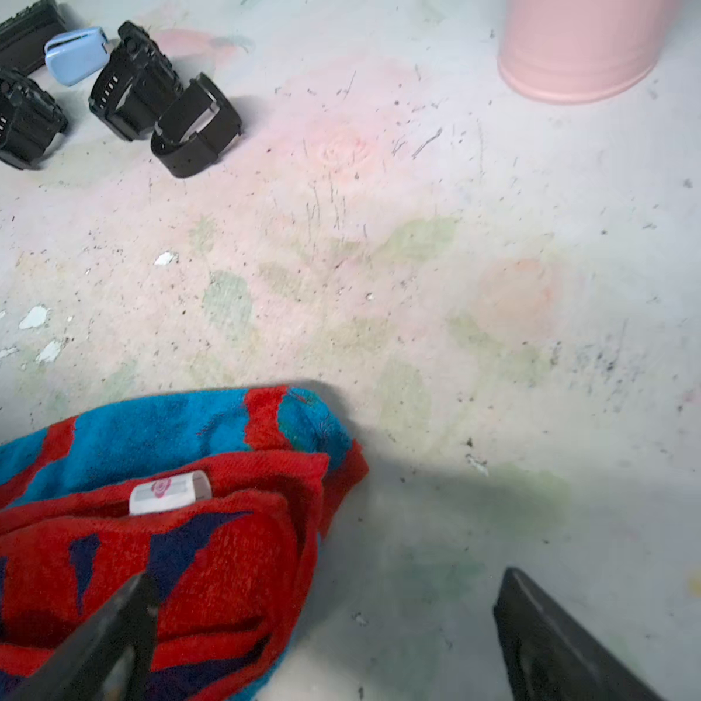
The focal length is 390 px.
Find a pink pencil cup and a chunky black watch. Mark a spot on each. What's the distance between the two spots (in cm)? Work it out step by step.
Pink pencil cup: at (580, 49), depth ≈ 22.0 cm
Chunky black watch: at (136, 89), depth ≈ 30.1 cm
Gap in the image plane ≈ 28.7 cm
Depth gap = 30.1 - 22.0 = 8.1 cm
Total distance = √(gap in the image plane² + depth gap²) = √(28.7² + 8.1²) = 29.8 cm
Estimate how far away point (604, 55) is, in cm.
21.9
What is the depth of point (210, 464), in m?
0.17
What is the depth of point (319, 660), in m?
0.16
